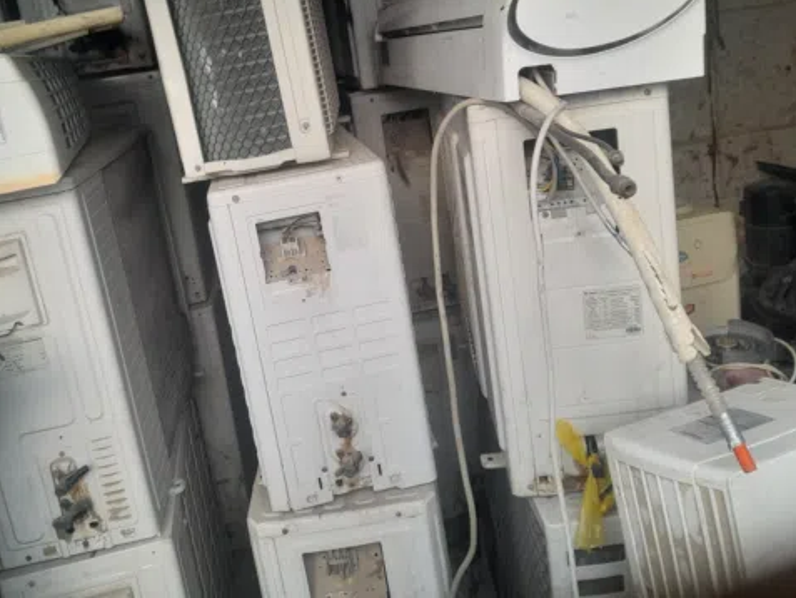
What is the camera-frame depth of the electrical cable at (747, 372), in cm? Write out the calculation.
Edges: (713, 377), (782, 371)
Actual size across the line of sight: about 11.6 cm
Size in pixels = sqrt((782 - 713)^2 + (377 - 371)^2) = 69 px
Focal length: about 770 px
Depth = focal length * actual size / size in pixels = 770 * 11.6 / 69 = 129.4 cm
